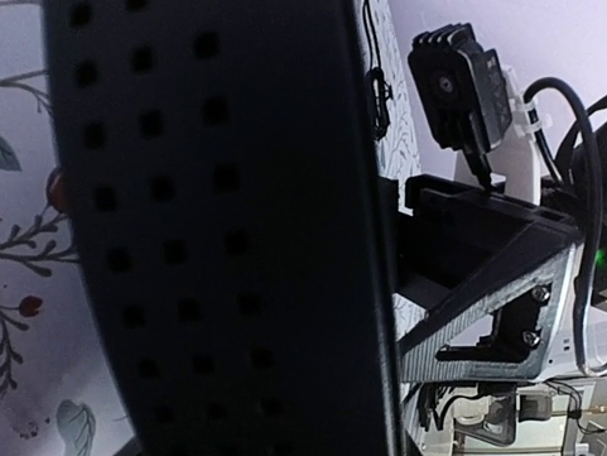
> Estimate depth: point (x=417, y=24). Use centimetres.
57.3 centimetres
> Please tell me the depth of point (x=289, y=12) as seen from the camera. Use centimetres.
4.3 centimetres
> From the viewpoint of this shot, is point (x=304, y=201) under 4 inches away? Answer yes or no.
Yes
